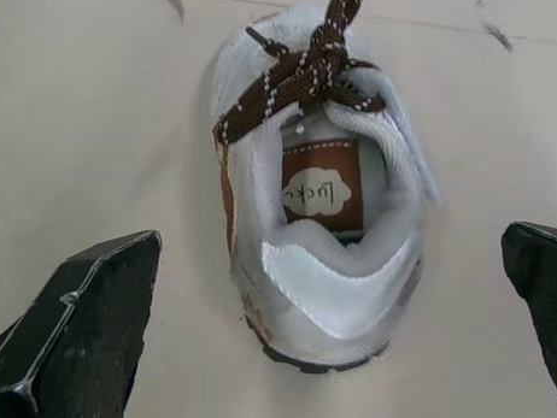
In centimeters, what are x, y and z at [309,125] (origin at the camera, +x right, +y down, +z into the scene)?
(1.0, -2.8, 15.6)

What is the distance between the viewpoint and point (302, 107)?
151mm

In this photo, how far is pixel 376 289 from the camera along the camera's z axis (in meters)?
0.131

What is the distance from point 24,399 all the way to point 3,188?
0.154 metres

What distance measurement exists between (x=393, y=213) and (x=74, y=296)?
0.314 ft

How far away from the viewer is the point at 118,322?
8.1 centimetres

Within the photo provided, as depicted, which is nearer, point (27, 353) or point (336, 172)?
point (27, 353)

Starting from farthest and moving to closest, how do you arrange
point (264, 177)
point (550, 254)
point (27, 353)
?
point (264, 177) → point (550, 254) → point (27, 353)

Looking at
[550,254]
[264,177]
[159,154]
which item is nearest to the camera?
[550,254]

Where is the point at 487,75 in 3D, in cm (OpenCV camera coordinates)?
(10.2, -6.5, 22.4)

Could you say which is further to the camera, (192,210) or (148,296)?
(192,210)

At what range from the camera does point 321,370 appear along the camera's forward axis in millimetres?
149

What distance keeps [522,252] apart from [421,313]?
0.065m

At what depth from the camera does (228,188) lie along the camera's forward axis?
0.498ft

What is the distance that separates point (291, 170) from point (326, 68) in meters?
0.035

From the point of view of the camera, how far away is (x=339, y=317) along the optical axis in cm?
13.3

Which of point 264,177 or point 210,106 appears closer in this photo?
point 264,177

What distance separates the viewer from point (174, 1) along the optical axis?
0.255 meters

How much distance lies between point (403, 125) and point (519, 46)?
13.2 cm

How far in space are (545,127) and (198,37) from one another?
17.2cm

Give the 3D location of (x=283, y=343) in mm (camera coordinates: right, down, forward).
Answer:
(2, 41, 144)

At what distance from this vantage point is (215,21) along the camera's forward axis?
0.245m

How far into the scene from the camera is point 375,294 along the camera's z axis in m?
0.132
